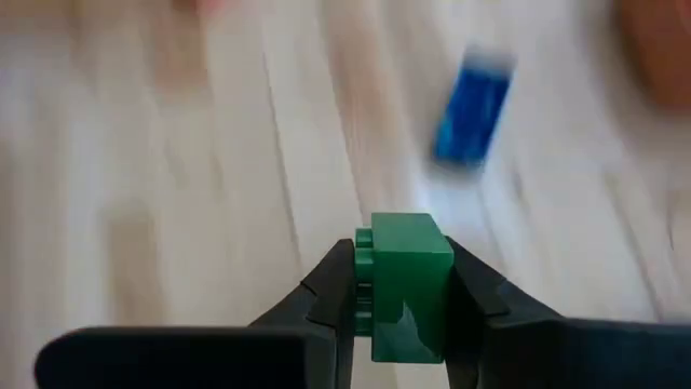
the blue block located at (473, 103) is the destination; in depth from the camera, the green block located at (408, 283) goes farther
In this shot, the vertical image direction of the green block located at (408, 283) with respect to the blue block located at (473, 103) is down.
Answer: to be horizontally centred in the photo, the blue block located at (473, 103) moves left.
